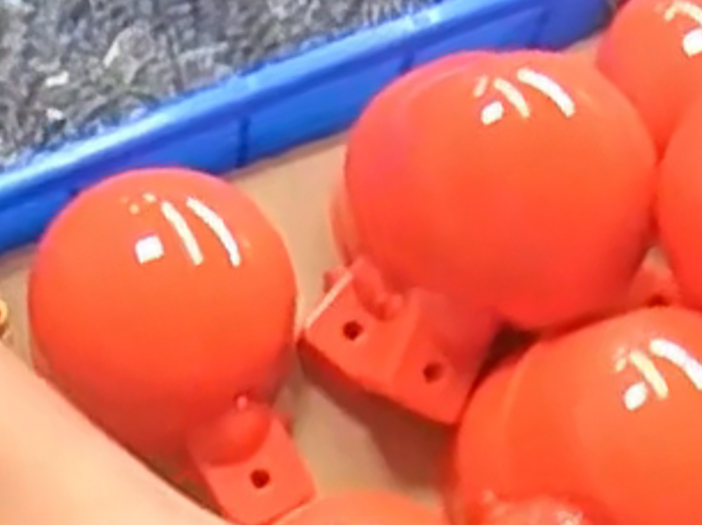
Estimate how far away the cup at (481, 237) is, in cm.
33.6
